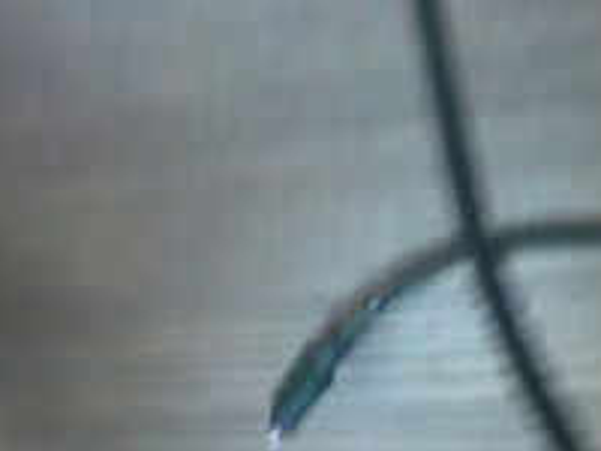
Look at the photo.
- Could you check which is nearer to the camera, pixel (289, 383) or pixel (404, 317)? Answer in a sentence.
- The nearer one is pixel (404, 317).
- what is distance of pixel (130, 31) to the camera
Tell me briefly.
- About 21.9cm.
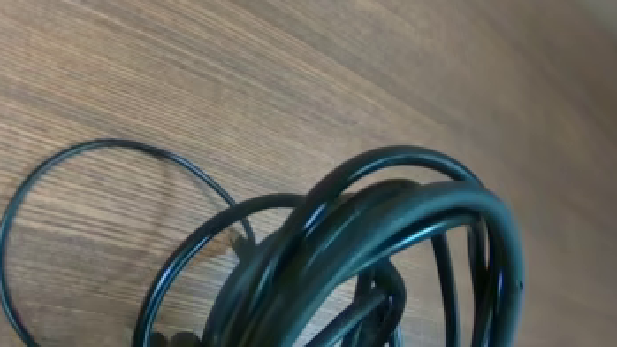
- Could you check which is nearer to the camera, pixel (336, 41) or pixel (159, 34)? Answer in a sentence.
- The nearer one is pixel (159, 34).
- what is distance of pixel (101, 153) to the camera
Tell me briefly.
- About 26.0cm.
